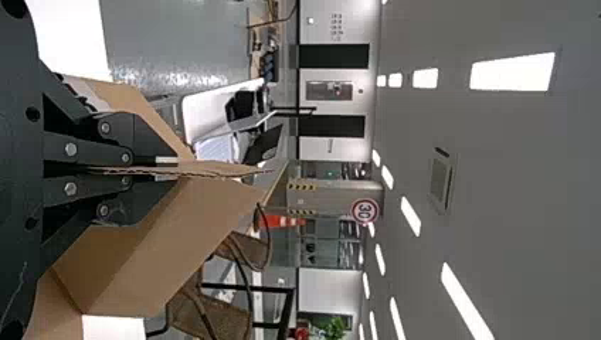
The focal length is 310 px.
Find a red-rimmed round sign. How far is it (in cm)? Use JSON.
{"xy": [366, 208], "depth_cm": 528.3}
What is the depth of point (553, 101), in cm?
212.7
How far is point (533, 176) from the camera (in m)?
2.300
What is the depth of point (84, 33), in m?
0.455
